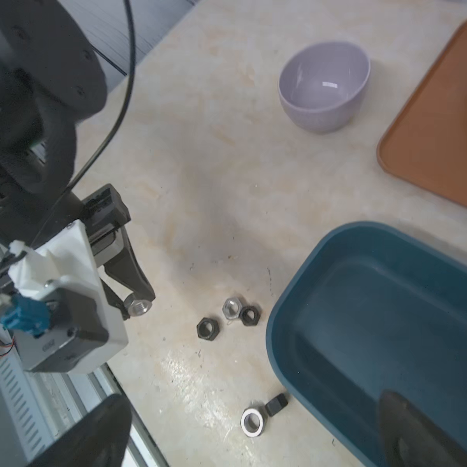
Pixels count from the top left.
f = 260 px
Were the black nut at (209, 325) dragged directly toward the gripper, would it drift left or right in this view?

right

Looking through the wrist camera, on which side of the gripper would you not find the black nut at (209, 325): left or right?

right

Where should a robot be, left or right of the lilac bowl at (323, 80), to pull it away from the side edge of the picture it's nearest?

left

